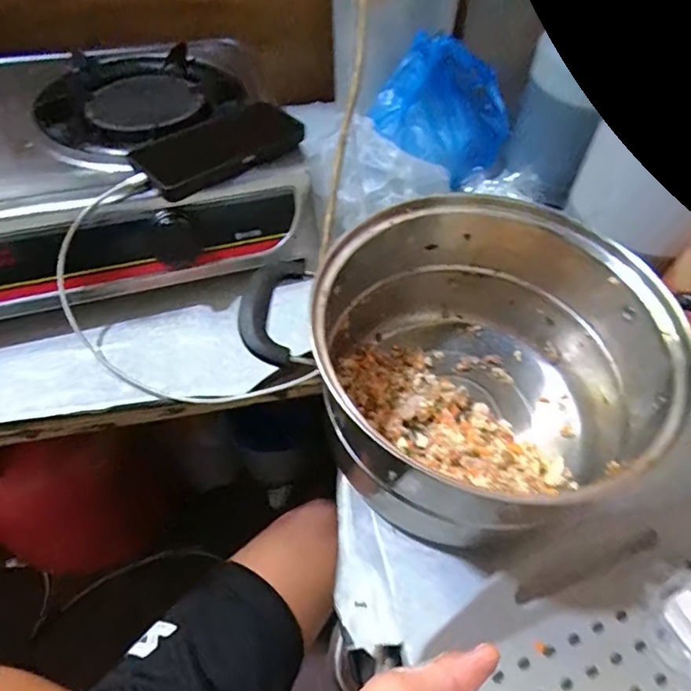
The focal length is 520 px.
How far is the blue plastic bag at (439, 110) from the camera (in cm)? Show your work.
Edge pixels: (394, 69), (500, 150)
Physical size ≈ 15.8 cm
Size in pixels = √((500 - 394)² + (150 - 69)²) = 133 px
Distance = focal length · physical size / size in pixels = 520 · 15.8 / 133 = 61.8 cm
